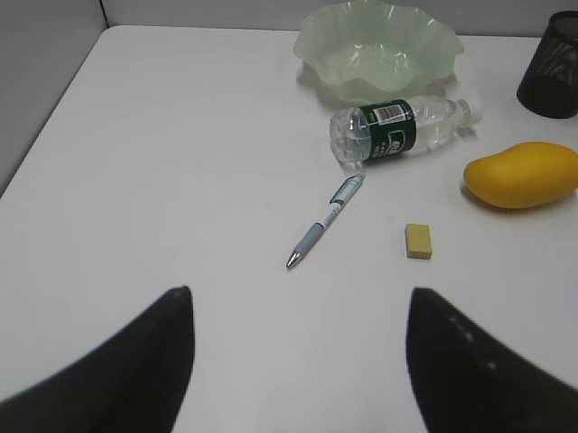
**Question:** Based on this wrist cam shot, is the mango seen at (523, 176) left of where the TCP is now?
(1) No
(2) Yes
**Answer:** 1

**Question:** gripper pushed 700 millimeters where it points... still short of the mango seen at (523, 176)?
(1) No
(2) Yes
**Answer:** 1

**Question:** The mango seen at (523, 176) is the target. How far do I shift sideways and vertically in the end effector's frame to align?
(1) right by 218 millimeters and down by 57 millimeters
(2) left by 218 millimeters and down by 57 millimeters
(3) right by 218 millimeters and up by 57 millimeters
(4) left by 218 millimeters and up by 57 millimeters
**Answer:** 1

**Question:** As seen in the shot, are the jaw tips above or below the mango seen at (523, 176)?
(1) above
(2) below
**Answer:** 2

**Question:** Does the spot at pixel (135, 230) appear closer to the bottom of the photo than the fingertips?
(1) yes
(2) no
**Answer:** 2

